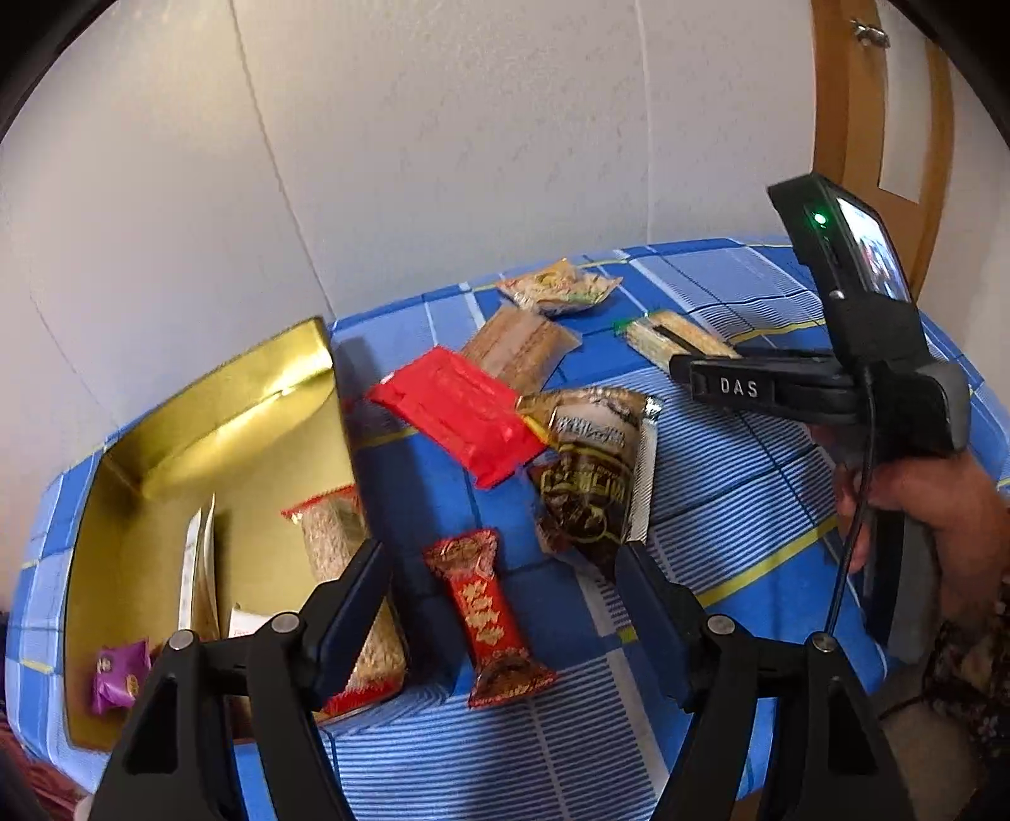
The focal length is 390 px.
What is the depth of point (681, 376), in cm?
21.3
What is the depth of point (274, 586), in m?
0.18
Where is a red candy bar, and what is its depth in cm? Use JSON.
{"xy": [489, 616], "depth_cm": 14.6}
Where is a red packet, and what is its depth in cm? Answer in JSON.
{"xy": [457, 419], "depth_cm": 21.7}
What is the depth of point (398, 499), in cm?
21.0
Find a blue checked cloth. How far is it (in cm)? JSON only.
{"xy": [725, 537], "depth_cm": 16.6}
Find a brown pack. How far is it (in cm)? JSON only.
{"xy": [520, 344], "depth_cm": 24.8}
